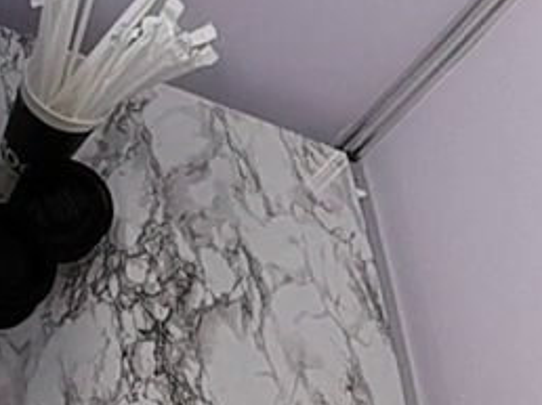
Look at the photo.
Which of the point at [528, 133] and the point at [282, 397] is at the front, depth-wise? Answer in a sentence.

The point at [282, 397] sits closer.

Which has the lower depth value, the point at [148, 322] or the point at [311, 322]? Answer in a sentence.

Pretty sure it's the point at [148, 322].

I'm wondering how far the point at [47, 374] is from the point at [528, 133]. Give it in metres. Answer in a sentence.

It's about 0.589 meters.

